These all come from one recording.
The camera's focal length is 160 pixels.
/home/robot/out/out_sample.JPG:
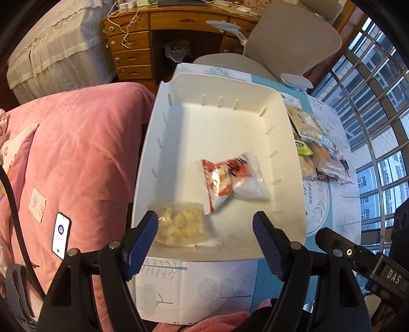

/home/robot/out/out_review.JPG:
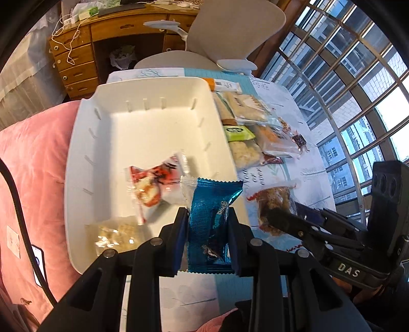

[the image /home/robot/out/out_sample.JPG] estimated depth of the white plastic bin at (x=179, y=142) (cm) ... 32
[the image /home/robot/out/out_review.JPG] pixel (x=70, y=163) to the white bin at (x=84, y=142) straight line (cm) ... 6
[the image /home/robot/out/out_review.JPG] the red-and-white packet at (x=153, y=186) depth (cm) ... 23
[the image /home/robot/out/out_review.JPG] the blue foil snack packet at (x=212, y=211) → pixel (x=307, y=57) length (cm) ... 87
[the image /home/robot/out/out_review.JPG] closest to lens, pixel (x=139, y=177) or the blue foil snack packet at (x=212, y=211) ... blue foil snack packet at (x=212, y=211)
